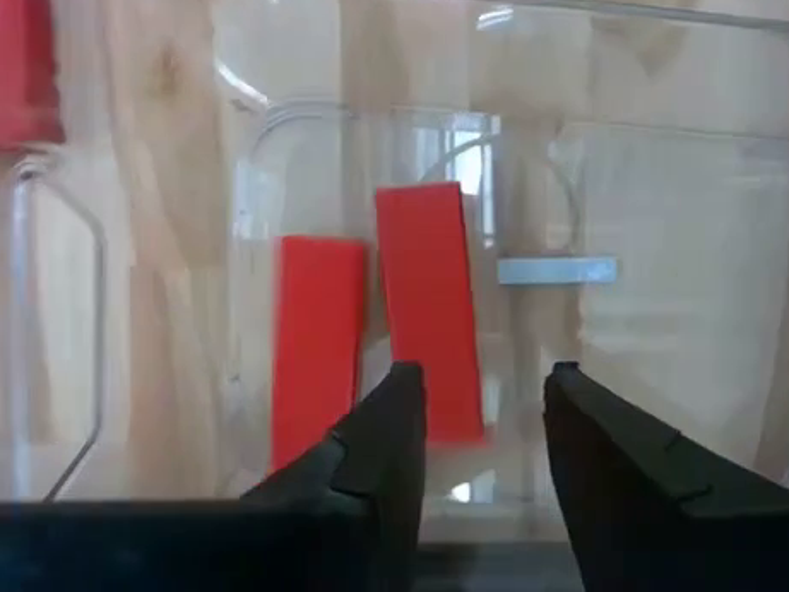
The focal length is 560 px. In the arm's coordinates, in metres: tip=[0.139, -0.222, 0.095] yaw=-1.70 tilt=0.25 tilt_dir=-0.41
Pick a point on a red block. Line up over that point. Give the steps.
Red block: pixel (421, 223)
Where the gripper would land: (449, 317)
Offset right in the picture ≈ -0.009 m
Offset up in the picture ≈ 0.033 m
Picture right, in the arm's axes = (cos(yaw), sin(yaw)) = (cos(-1.70), sin(-1.70)) = (-0.129, -0.992)
Picture up, in the arm's axes = (-sin(yaw), cos(yaw)) = (0.992, -0.129)
Move = offset right * picture right + offset up * picture up = -0.009 * (-0.129, -0.992) + 0.033 * (0.992, -0.129) = (0.034, 0.005) m
Target = tip + move = (0.139, -0.222) + (0.034, 0.005) = (0.173, -0.217) m
Distance to move = sqrt(0.034^2 + 0.005^2) = 0.034 m
Lined up already (within 0.02 m)? 0.034 >= 0.02, so no
